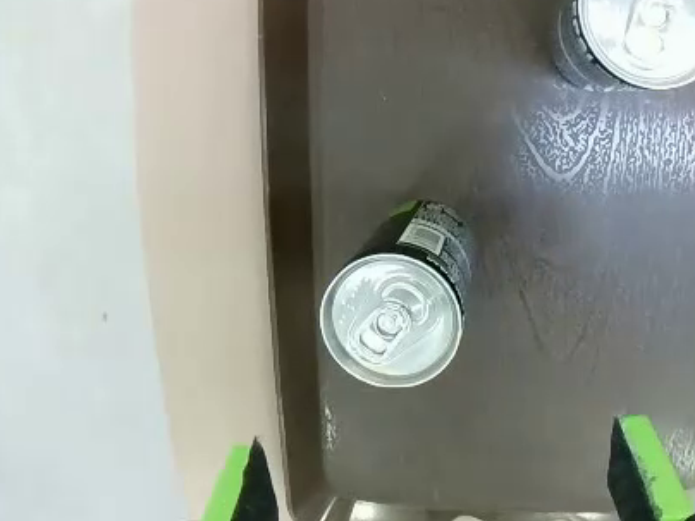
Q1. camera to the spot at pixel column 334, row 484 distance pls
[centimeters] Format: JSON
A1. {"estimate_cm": 39.1}

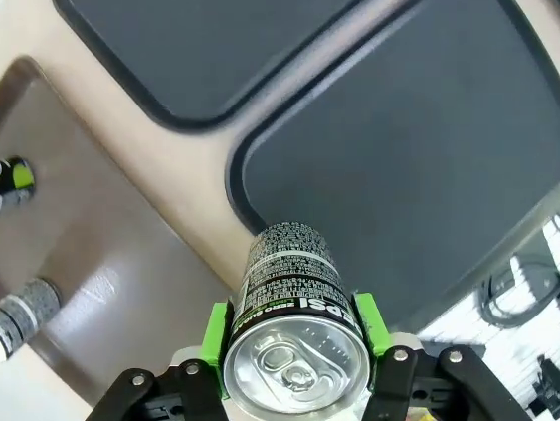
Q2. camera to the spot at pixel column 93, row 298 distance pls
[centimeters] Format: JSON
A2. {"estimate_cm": 36.2}

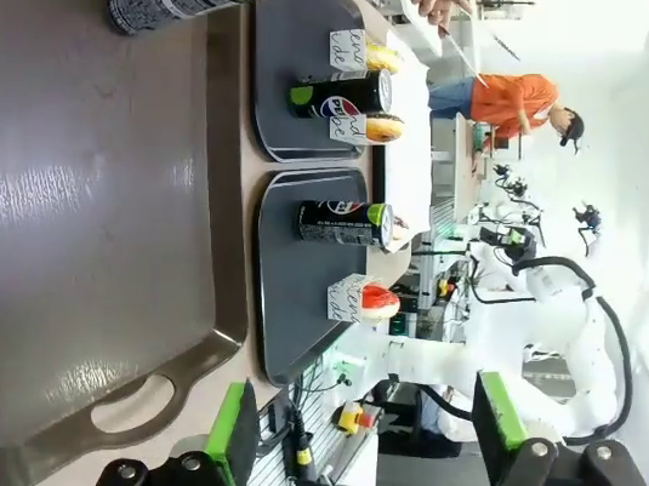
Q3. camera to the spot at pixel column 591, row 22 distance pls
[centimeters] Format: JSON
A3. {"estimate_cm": 305.7}

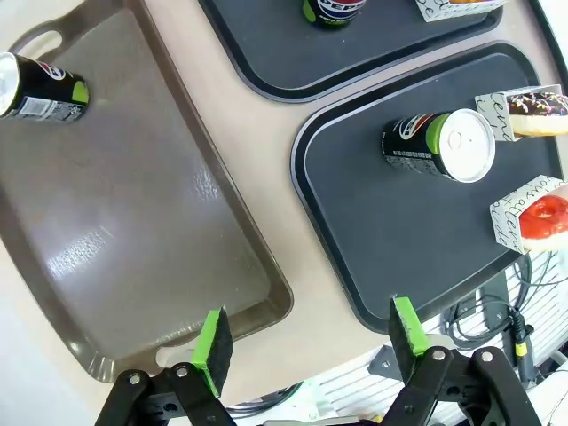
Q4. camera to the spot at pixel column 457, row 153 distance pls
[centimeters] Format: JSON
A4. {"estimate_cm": 19.3}

